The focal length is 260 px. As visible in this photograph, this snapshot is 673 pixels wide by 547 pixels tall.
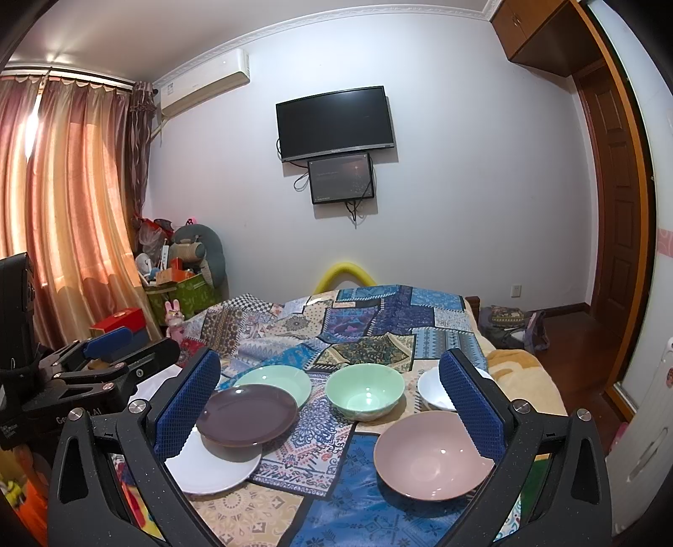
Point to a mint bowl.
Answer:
(365, 391)

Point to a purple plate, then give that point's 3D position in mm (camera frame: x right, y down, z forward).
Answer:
[248, 415], at (-154, 259, 434)

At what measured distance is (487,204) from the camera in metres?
1.46

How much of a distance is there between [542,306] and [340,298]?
1744 mm

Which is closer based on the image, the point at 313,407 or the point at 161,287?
the point at 313,407

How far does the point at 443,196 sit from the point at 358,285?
0.83 m

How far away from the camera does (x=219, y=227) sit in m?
1.84

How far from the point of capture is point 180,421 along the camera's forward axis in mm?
73

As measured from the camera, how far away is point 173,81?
4.687 ft

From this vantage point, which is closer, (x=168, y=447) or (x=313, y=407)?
(x=168, y=447)

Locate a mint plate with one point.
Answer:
(278, 381)

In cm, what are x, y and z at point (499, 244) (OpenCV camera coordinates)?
(117.9, -24.3, 151.2)

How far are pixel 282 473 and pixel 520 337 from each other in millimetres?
1499

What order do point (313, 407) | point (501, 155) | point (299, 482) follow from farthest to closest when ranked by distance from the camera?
point (501, 155) > point (313, 407) > point (299, 482)

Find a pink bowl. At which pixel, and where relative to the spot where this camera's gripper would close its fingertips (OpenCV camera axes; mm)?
(433,455), offset (150, 216, 161)

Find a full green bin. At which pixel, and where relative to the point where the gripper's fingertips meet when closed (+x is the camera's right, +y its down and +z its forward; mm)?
(185, 290), offset (-956, 38, 1417)

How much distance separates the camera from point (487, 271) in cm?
158.2

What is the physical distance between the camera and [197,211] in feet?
6.04

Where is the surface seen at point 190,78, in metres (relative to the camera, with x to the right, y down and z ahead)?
(-1.124, -1.631, 1.407)

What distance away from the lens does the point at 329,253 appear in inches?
68.86

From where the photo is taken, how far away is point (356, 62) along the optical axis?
1326 millimetres

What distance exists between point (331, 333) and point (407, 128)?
1397mm

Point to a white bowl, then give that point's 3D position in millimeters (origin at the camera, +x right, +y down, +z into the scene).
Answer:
(433, 391), at (198, 212, 431)
